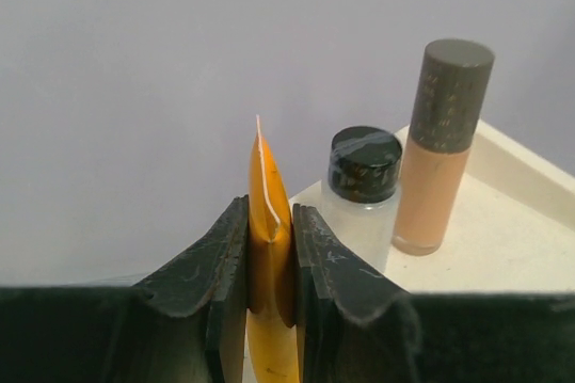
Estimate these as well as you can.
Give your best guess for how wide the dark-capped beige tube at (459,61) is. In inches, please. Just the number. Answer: 1.2
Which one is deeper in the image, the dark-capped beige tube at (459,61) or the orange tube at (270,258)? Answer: dark-capped beige tube
